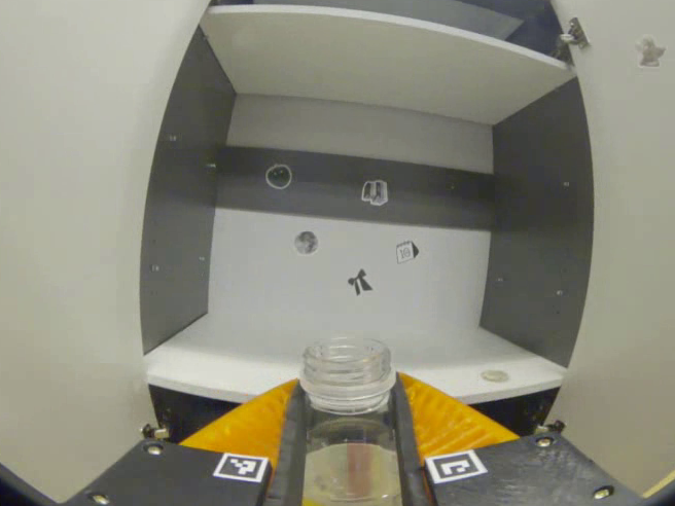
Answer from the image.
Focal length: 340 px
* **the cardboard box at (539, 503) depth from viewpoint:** not in view
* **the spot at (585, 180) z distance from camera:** 31.7 cm
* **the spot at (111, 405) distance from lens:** 21.9 cm
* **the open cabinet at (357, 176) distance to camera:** 54.8 cm
